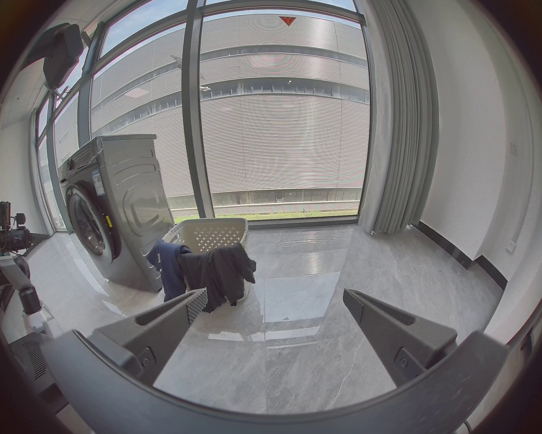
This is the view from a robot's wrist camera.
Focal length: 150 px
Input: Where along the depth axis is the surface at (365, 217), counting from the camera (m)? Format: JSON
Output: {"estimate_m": 1.147}
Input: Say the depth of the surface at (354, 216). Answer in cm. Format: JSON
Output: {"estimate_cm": 137.2}
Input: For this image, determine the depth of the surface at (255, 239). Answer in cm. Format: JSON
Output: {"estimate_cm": 116.9}
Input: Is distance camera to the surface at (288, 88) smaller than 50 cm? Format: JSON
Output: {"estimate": false}
